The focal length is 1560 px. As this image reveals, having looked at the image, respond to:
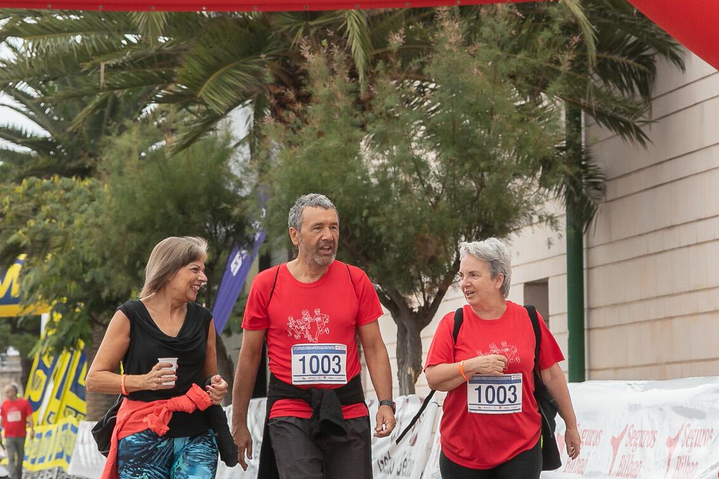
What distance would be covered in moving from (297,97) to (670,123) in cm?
445

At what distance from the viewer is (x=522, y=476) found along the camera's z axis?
6.80 m

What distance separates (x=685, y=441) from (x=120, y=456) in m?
2.93

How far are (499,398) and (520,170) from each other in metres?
8.22

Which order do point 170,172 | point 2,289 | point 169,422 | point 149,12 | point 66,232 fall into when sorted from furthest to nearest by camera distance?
point 2,289 → point 66,232 → point 170,172 → point 149,12 → point 169,422

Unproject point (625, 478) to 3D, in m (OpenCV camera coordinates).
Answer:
(1.43, 1.29, 8.37)

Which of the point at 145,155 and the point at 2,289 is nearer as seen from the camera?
the point at 145,155

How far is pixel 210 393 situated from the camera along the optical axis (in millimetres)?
6631

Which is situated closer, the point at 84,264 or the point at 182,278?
the point at 182,278

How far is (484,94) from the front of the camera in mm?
14607

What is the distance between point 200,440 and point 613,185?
11381 mm

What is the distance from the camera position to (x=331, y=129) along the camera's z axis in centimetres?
1536

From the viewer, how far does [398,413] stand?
1246 cm

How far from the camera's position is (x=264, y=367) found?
24618 mm

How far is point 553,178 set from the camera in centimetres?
1618

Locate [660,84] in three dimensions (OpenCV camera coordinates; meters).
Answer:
(3.16, -1.63, 16.34)

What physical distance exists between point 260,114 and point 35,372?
82.7 ft

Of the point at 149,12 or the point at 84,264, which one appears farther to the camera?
the point at 84,264

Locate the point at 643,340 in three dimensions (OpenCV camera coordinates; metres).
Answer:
(3.10, 1.10, 16.94)

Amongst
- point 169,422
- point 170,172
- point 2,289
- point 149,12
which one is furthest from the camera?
point 2,289

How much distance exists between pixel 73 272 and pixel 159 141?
3.14 meters

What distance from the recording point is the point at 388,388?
22.1 feet

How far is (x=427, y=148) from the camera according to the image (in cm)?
1503
